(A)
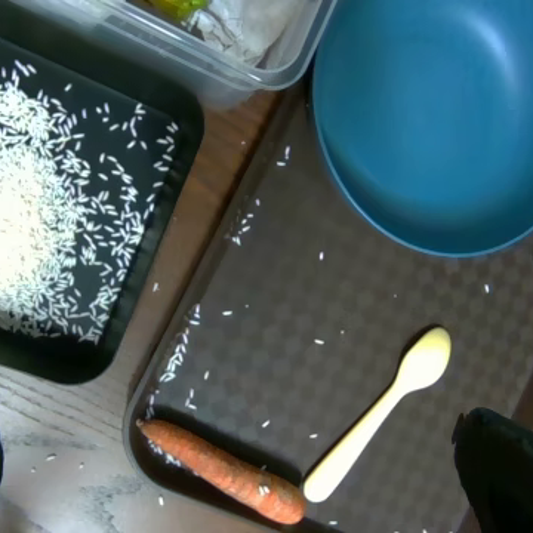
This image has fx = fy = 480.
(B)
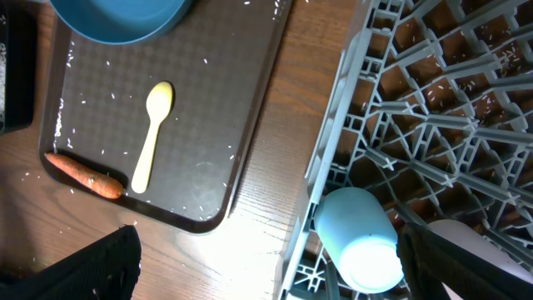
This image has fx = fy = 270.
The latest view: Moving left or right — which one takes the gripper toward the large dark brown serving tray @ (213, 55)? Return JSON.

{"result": "left"}

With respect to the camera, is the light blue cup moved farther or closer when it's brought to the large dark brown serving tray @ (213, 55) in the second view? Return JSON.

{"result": "farther"}

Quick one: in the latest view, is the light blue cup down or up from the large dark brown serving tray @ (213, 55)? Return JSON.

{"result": "down"}

